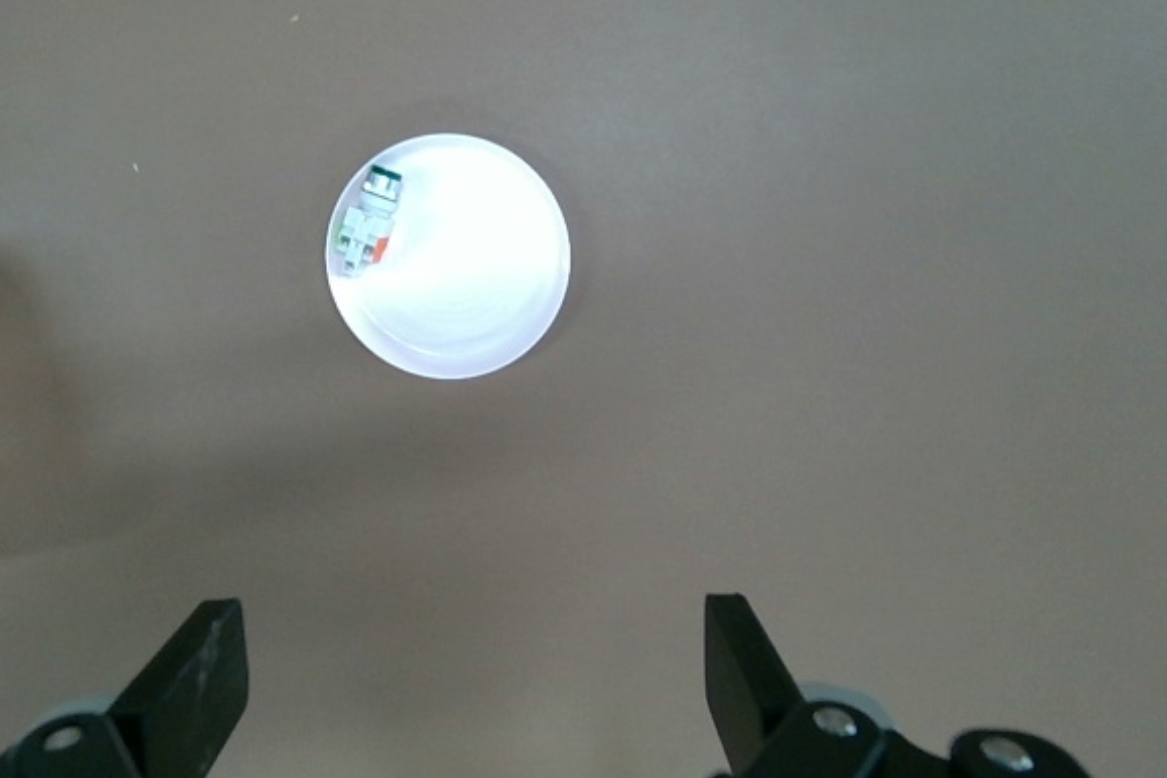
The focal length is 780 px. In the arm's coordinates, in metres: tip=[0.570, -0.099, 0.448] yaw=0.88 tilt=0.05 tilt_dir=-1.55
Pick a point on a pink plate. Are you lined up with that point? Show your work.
Pink plate: at (482, 275)
Where the gripper would land: (527, 322)
Offset right in the image ≈ -0.034 m
Offset up in the image ≈ 0.037 m
Image right, in the arm's axes = (cos(yaw), sin(yaw)) = (cos(0.88), sin(0.88)) = (0.637, 0.771)
Image up, in the arm's axes = (-sin(yaw), cos(yaw)) = (-0.771, 0.637)
Move = offset right × image right + offset up × image up = -0.034 × (0.637, 0.771) + 0.037 × (-0.771, 0.637) = (-0.050, -0.003) m
Target = tip + move = (0.570, -0.099) + (-0.050, -0.003) = (0.520, -0.102) m
Length of the move = √((-0.050)² + (-0.003)²) = 0.050 m
Lined up (within 0.02 m)? 0.050 ≥ 0.02, so no
